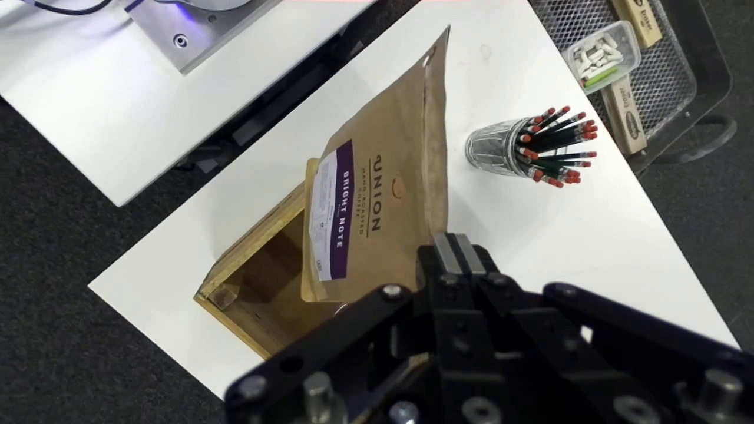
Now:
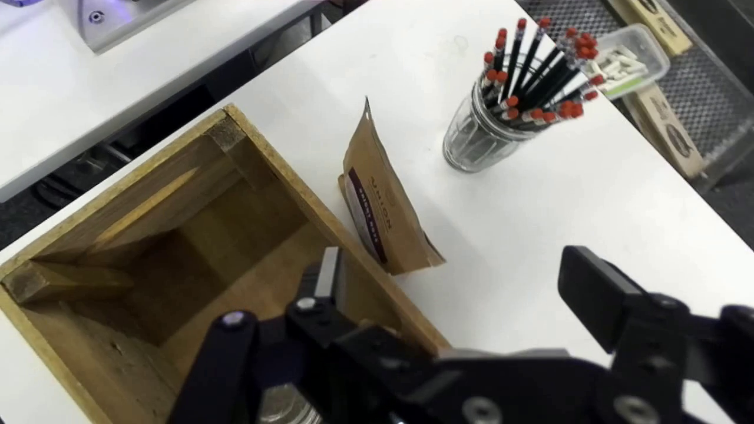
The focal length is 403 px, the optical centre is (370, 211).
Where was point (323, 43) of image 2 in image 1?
[373, 52]
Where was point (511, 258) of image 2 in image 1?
[505, 229]
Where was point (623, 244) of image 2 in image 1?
[580, 215]
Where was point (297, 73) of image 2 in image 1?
[352, 84]
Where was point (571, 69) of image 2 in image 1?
[576, 135]
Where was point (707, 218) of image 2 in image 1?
[637, 193]
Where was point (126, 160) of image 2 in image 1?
[197, 148]
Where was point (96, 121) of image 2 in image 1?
[194, 138]
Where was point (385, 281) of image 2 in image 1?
hidden
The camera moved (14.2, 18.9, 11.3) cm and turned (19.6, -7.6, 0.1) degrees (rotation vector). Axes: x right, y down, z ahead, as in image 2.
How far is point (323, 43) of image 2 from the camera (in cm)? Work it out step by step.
Match in image 1: (373, 52)
Lens distortion: small
With the camera's turn undone = (373, 52) rotated by (-19.6, 7.6, -0.1) degrees = (425, 197)
Disparity in y = 197 - 43 = 154 px
Pixels from centre = 197 - 211 = -14 px
Depth = (focal length * move down - pixels from centre * move ahead) / disparity = (403 * 18.9 - (-14) * 11.3) / 154 = (7616.7 - (-158.2)) / 154 = 7774.9 / 154 = 50.5 cm
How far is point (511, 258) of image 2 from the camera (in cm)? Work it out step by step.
Match in image 1: (505, 229)
Lens distortion: small
With the camera's turn undone = (505, 229) rotated by (-19.6, 7.6, -0.1) degrees = (582, 381)
Disparity in y = 381 - 258 = 123 px
Pixels from centre = 381 - 211 = 170 px
Depth = (focal length * move down - pixels from centre * move ahead) / disparity = (403 * 18.9 - 170 * 11.3) / 123 = (7616.7 - 1921) / 123 = 5695.7 / 123 = 46.3 cm
